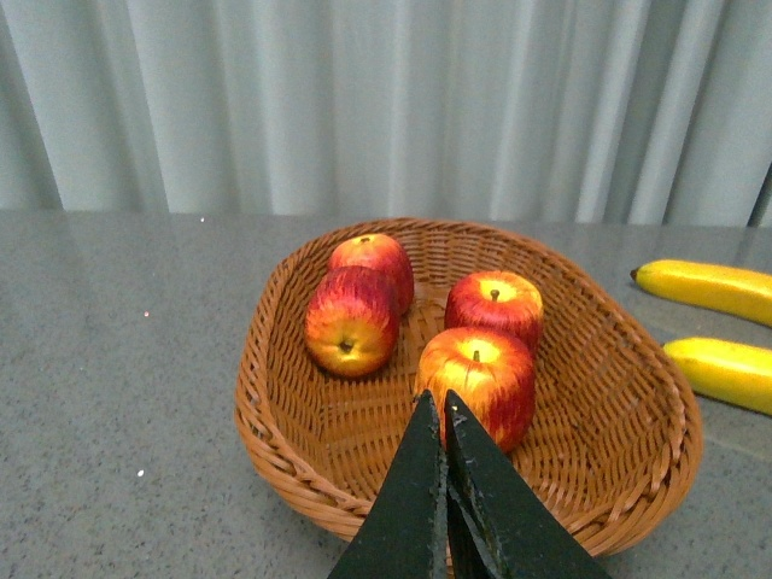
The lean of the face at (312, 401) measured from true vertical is 34 degrees.
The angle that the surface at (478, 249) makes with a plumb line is 26 degrees.
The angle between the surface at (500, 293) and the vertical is 80 degrees.
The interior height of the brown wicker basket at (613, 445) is 0.060 m.
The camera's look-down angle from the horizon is 28 degrees.
